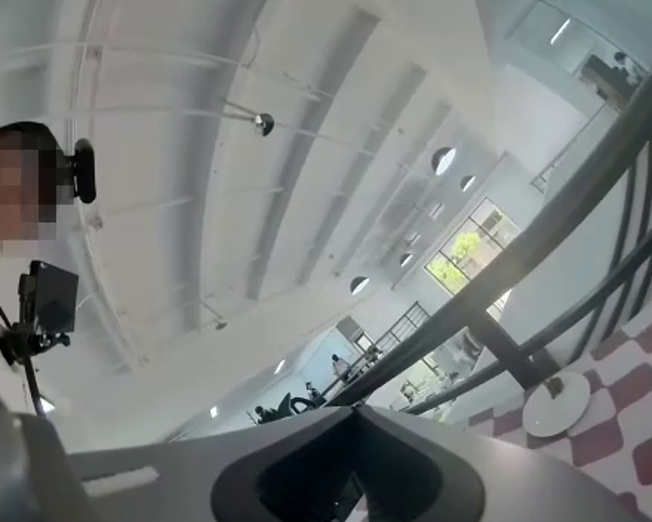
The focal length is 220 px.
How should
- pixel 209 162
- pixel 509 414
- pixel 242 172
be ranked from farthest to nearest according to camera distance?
1. pixel 242 172
2. pixel 209 162
3. pixel 509 414

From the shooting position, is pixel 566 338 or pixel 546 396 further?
pixel 566 338

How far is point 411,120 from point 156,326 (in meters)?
6.58

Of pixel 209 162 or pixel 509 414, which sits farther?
pixel 209 162

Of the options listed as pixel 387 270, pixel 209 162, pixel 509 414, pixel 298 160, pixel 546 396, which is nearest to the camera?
pixel 546 396

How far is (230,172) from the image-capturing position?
3.13 m

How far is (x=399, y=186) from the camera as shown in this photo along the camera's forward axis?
5.68 metres

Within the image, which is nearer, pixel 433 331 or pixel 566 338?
pixel 433 331

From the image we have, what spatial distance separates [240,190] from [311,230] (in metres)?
2.14

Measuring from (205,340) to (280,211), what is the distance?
3.24m

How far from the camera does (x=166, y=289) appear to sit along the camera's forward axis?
3512 mm

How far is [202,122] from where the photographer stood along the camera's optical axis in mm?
2444

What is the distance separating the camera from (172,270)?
11.178 feet

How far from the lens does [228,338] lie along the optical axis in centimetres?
485.4

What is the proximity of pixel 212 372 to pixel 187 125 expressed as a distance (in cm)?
447.6

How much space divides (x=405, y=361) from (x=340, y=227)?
16.977 feet

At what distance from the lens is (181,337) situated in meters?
4.39

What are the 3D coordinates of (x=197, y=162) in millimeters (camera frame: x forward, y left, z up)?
(2747, 1660, 1302)

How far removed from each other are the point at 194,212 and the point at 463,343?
25.962ft

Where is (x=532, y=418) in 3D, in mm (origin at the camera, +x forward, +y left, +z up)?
(287, -447, -331)

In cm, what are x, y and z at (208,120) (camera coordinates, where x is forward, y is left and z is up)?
(240.6, 139.1, 165.8)

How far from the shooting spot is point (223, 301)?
4.79 meters

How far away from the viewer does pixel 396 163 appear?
5106mm
